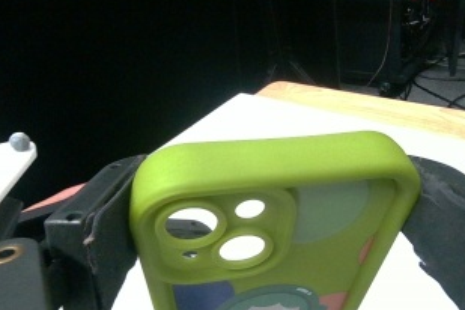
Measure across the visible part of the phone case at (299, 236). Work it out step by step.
Actual size ≈ 6.8 cm
Edges: (136, 243), (398, 232)
Apparent size = √((398 - 136)² + (243 - 232)²) = 262 px
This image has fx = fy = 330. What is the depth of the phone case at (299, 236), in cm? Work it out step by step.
Depth = focal length · actual size / apparent size = 330 · 6.8 / 262 = 8.6 cm
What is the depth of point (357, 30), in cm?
144.5
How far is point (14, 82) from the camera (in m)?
0.81
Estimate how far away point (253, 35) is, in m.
1.47
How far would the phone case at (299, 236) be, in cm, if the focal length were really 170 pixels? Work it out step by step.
Depth = focal length · actual size / apparent size = 170 · 6.8 / 262 = 4.4 cm
